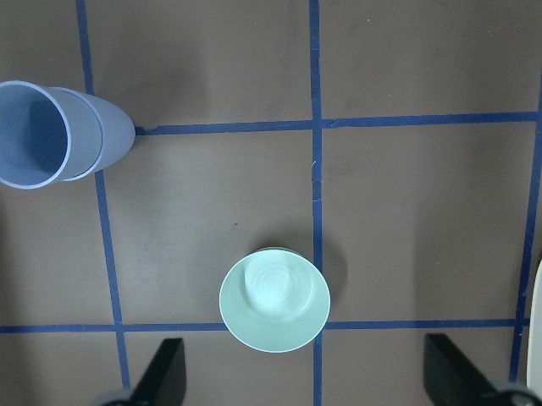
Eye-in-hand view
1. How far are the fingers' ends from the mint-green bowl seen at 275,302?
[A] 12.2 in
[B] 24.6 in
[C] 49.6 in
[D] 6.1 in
A
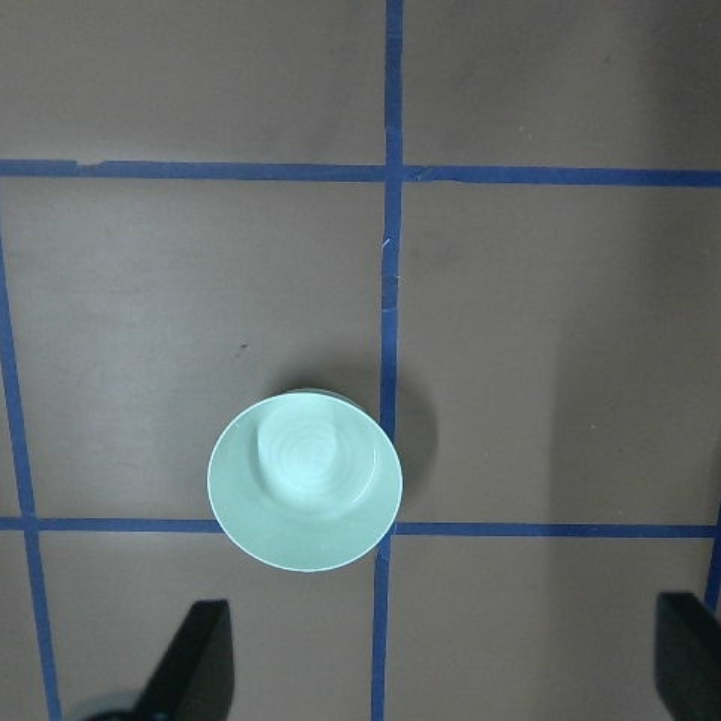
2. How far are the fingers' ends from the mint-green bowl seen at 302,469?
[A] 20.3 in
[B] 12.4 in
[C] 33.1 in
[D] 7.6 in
B
